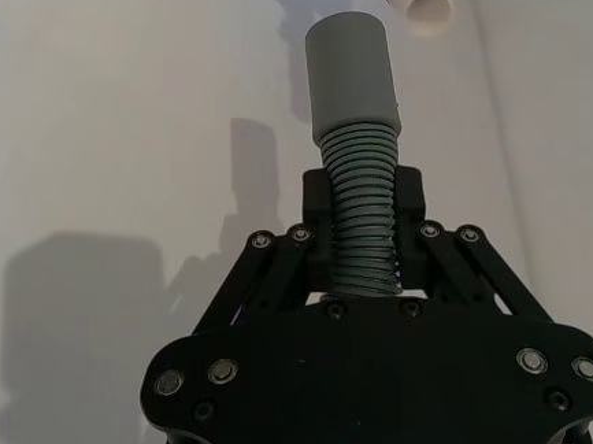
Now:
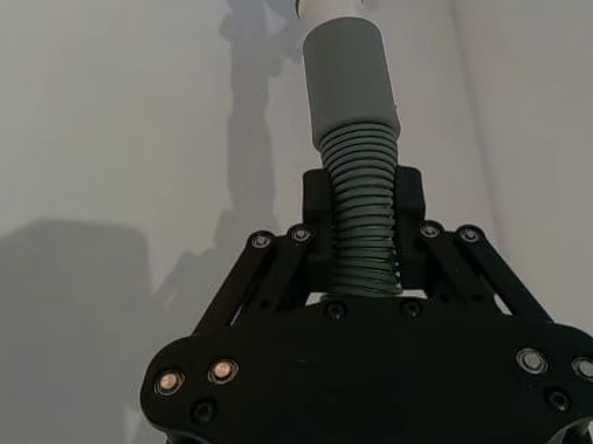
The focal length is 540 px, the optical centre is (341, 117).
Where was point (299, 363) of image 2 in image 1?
on the gripper
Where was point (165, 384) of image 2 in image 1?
on the gripper
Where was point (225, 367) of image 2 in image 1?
on the gripper
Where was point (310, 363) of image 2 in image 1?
on the gripper
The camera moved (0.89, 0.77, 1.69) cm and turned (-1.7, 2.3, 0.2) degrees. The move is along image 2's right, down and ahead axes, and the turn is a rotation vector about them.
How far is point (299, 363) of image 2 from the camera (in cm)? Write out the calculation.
Match in image 1: it moves with the camera, so can't triangulate
Estimated depth ≈ 10.9 cm
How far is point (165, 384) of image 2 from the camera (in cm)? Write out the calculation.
Match in image 1: it moves with the camera, so can't triangulate
Estimated depth ≈ 10.5 cm
